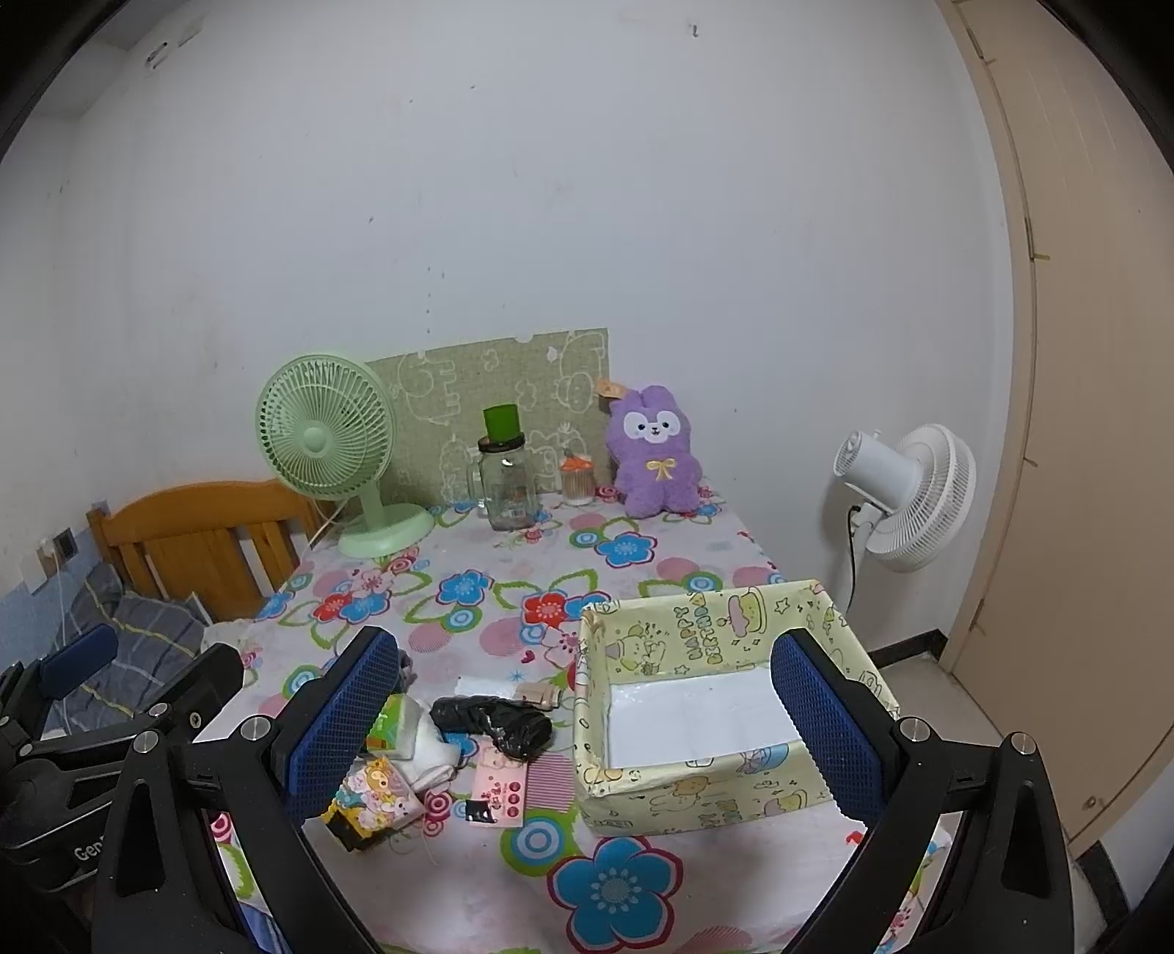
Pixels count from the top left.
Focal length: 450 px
The camera is separated from the purple plush bunny at pixel (655, 451) by 675 millimetres.
Measured from the camera, the closer of the jar at pixel (507, 484) and the yellow birthday box at pixel (661, 646) is the yellow birthday box.
From the image, the width of the purple plush bunny at pixel (655, 451) is estimated at 130 millimetres.
